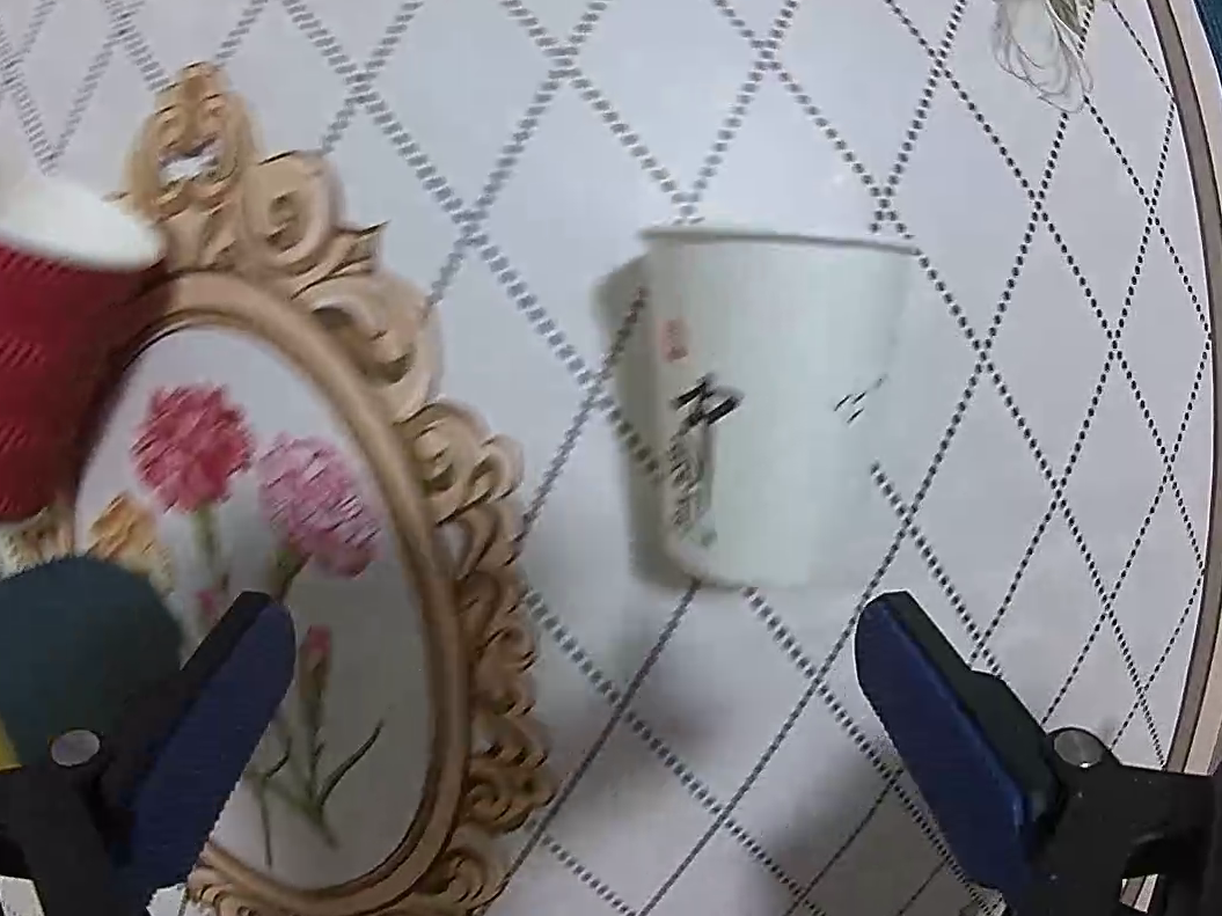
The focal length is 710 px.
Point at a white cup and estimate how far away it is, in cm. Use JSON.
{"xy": [769, 329], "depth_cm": 15.6}
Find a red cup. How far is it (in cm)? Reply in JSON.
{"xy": [29, 271], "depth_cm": 14.9}
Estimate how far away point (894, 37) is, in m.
0.214
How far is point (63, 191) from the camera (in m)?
0.202
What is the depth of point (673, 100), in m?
0.216
